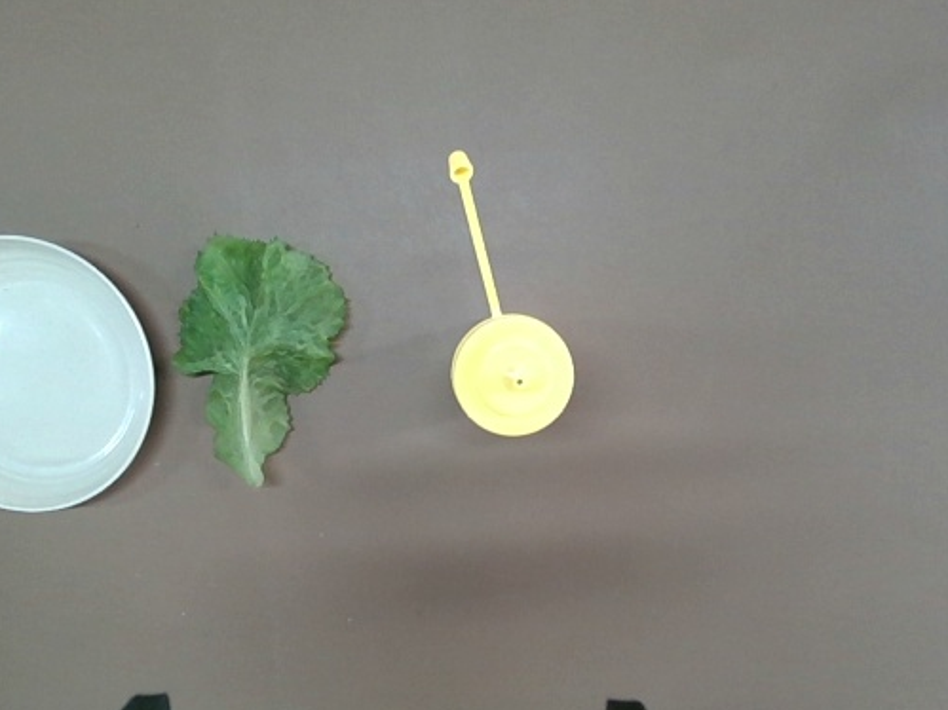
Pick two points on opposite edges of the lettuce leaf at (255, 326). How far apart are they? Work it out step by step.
Physical size ≈ 13.1 cm
Edges: (207, 408), (299, 253)
Size in pixels = √((299 − 207)² + (408 − 253)²) = 180 px
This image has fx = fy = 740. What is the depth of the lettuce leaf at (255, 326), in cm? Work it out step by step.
Distance from the camera = focal length × physical size ÷ size in pixels = 740 × 13.1 ÷ 180 = 53.9 cm
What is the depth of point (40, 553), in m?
0.57
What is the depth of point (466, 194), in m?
0.52
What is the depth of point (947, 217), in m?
0.51
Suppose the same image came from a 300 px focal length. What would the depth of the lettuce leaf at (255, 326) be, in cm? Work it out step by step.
Distance from the camera = focal length × physical size ÷ size in pixels = 300 × 13.1 ÷ 180 = 21.8 cm
